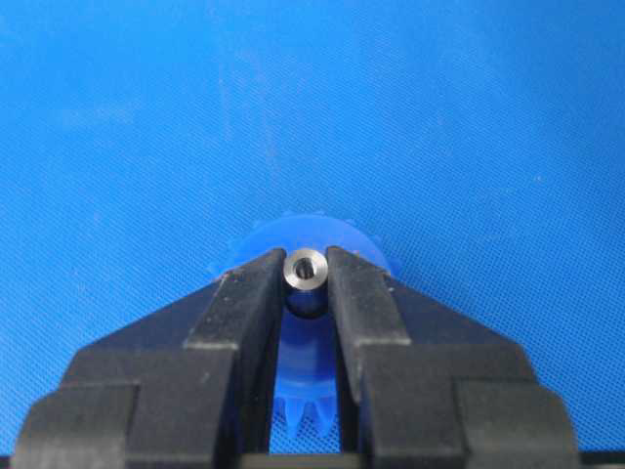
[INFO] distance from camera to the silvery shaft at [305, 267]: 144 millimetres
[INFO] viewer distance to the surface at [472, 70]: 252 millimetres
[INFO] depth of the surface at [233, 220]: 222 millimetres
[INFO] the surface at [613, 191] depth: 233 millimetres
